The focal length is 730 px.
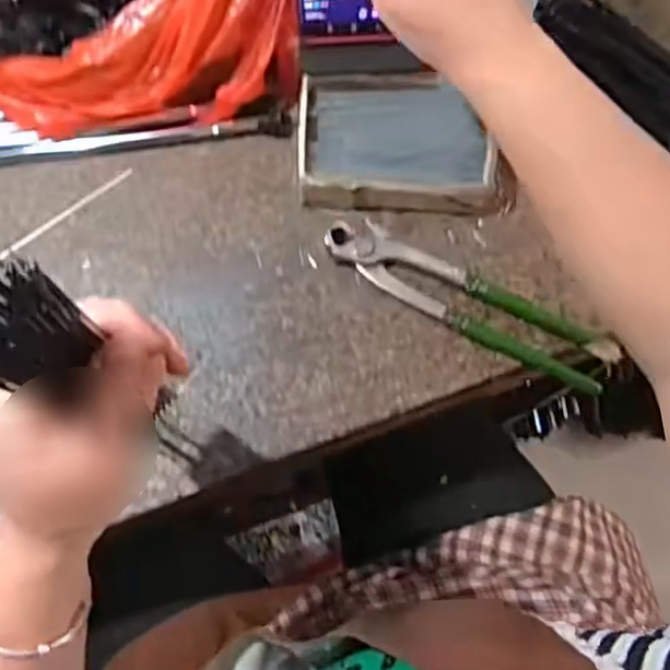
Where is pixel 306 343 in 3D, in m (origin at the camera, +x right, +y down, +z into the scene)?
(-0.019, 0.006, 0.493)

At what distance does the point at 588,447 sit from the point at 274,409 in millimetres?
859

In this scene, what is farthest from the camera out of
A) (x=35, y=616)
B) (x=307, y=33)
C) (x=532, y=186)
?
(x=307, y=33)

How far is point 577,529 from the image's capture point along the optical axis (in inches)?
23.52

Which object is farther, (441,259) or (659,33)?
(659,33)

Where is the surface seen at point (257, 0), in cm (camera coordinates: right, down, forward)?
(-5.0, -21.4, 46.6)

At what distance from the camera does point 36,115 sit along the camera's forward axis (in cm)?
48.2

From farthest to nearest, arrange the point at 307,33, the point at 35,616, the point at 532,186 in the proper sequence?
the point at 307,33, the point at 532,186, the point at 35,616

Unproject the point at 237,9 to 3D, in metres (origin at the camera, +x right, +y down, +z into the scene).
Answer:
(-0.062, -0.206, 0.462)

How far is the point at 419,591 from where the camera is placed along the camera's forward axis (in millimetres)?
527

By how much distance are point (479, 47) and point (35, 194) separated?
0.320m

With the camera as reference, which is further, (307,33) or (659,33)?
(659,33)

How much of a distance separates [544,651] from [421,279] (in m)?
0.262

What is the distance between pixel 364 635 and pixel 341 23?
1.191ft

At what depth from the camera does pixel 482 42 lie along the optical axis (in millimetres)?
371

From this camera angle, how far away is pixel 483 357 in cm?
49.4

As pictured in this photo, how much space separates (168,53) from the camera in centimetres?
46.7

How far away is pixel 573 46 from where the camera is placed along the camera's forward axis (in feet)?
1.798

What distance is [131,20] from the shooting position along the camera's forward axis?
453 millimetres

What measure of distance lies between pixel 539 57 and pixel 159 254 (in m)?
0.273

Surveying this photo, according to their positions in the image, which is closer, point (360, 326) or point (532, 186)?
point (532, 186)

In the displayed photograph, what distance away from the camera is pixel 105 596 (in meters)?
0.838

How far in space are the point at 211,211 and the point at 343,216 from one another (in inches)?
3.67
